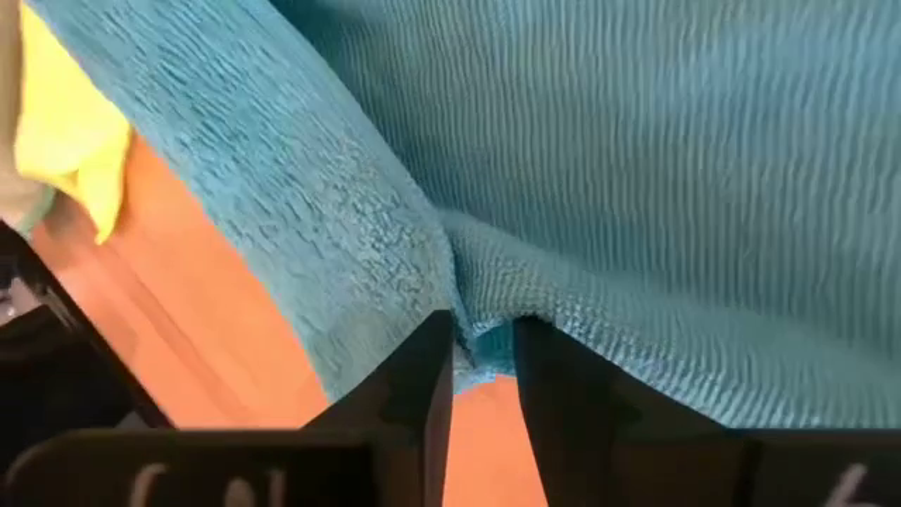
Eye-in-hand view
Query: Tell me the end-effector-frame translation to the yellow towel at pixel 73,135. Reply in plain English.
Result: It's 17.1 cm left, 3.5 cm up and 10.3 cm forward in the gripper's frame.
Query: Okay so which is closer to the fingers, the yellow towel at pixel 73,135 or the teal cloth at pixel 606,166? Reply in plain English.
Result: I'd say the teal cloth.
